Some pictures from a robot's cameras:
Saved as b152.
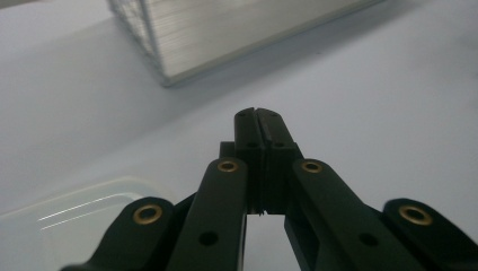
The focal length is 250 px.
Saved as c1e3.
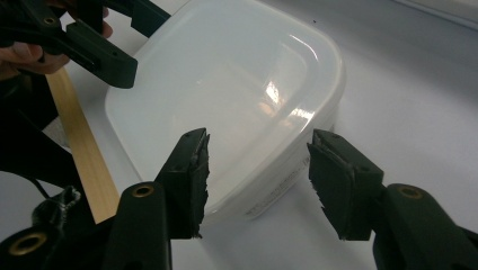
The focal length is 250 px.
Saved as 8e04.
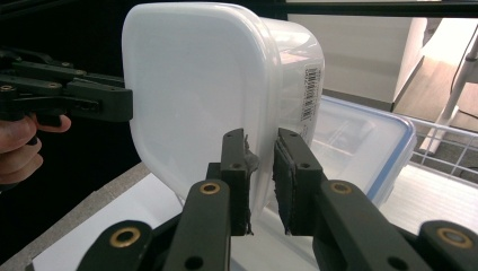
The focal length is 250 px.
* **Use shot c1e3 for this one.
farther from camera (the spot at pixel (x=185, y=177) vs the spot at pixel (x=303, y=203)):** the spot at pixel (x=303, y=203)
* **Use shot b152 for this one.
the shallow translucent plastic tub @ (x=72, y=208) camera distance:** 0.176 m
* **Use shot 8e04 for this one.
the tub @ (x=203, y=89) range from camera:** 0.141 m
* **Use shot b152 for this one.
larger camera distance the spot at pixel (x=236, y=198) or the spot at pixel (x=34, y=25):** the spot at pixel (x=34, y=25)
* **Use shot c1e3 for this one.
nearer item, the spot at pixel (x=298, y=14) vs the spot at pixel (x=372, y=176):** the spot at pixel (x=372, y=176)
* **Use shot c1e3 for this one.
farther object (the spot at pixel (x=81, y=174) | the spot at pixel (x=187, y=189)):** the spot at pixel (x=81, y=174)
